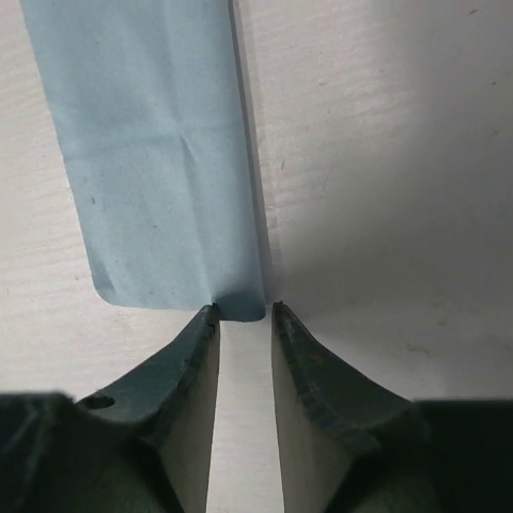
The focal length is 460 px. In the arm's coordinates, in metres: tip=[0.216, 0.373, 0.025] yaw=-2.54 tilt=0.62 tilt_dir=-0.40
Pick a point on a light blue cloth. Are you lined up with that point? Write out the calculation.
Light blue cloth: pixel (136, 56)
Spot straight below the gripper: (251, 307)
Offset right in the image ≈ -0.037 m
Offset up in the image ≈ 0.078 m
Image right, in the arm's axes = (cos(yaw), sin(yaw)) = (cos(-2.54), sin(-2.54)) = (-0.824, -0.566)
Image up, in the arm's axes = (-sin(yaw), cos(yaw)) = (0.566, -0.824)
Move = offset right × image right + offset up × image up = -0.037 × (-0.824, -0.566) + 0.078 × (0.566, -0.824) = (0.075, -0.043) m
Target = tip + move = (0.216, 0.373) + (0.075, -0.043) = (0.291, 0.330) m
Length of the move = √(0.075² + (-0.043)²) = 0.086 m
Lined up (within 0.02 m)? 0.086 ≥ 0.02, so no
